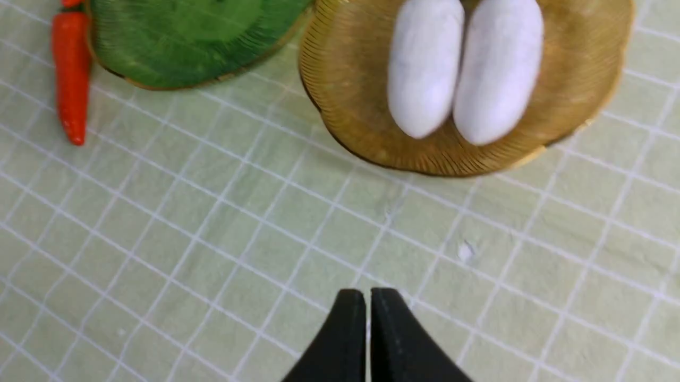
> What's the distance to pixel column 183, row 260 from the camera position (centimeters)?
41.3 cm
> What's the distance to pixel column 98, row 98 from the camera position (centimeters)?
48.8 cm
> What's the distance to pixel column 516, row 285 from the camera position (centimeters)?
35.1 cm
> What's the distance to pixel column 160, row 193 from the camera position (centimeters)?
43.7 cm
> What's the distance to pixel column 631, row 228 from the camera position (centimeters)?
34.5 cm
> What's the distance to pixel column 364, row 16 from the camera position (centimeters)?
42.8 cm
